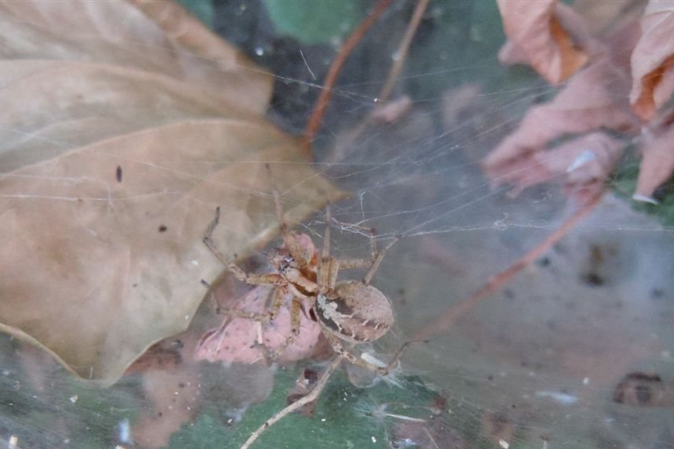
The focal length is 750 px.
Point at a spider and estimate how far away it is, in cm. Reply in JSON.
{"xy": [324, 300], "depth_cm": 9.7}
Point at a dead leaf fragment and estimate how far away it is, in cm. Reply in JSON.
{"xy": [564, 121], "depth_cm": 10.1}
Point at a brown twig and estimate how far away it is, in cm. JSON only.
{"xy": [509, 272], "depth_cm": 11.0}
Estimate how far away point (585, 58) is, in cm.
9.9
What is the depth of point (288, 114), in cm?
10.2
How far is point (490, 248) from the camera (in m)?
0.108
